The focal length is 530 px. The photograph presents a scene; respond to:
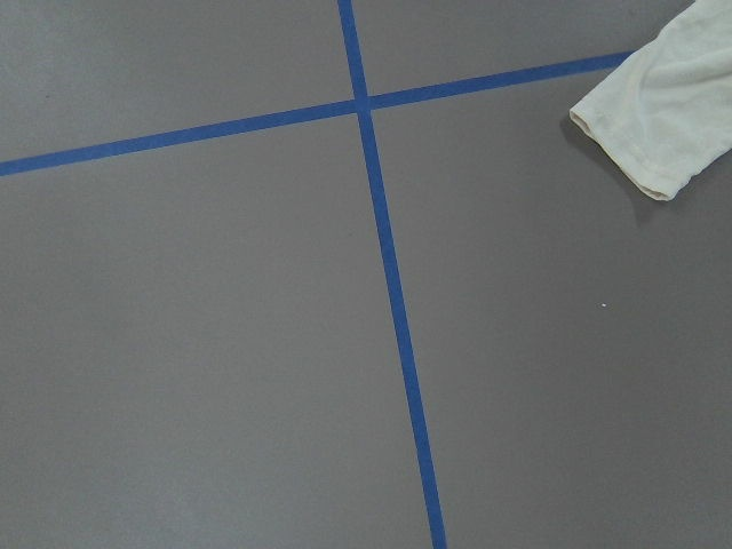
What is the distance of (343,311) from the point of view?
38.8cm

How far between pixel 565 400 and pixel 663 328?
89 mm

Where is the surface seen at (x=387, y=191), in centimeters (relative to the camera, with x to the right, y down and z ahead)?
(1.5, -6.3, 38.8)

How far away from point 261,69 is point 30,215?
201 mm

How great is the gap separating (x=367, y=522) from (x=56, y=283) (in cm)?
28.7

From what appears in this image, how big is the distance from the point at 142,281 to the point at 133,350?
0.051 m

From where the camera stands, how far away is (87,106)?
390 millimetres

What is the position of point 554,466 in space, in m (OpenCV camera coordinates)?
(0.136, 0.137, 0.386)

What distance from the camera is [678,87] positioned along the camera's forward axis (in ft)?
1.255

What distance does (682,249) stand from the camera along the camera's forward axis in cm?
38.6

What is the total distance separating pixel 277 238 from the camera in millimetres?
388

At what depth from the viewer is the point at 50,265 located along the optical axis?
39.0 cm

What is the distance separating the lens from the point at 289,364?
1.273 feet

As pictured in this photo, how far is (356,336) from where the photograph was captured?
388mm

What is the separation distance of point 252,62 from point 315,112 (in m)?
0.059

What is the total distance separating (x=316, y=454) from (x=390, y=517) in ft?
0.232

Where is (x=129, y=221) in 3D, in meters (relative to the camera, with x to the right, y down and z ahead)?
(-0.173, -0.041, 0.389)

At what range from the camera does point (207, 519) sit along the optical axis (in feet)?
1.272
